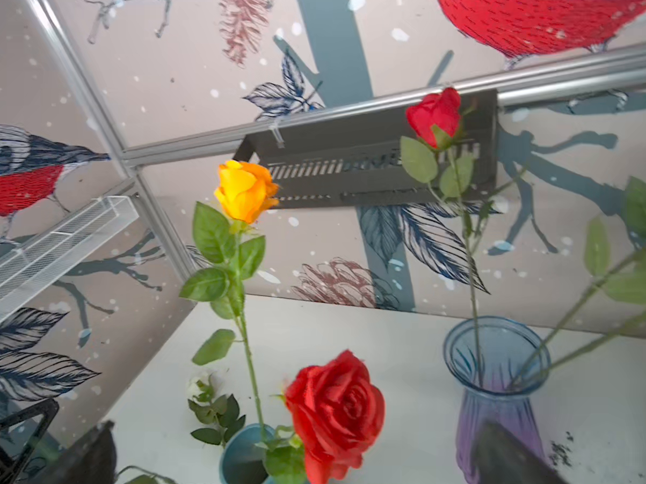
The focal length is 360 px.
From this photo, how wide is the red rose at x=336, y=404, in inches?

Approx. 2.7in

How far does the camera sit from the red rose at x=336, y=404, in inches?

Approx. 10.1in

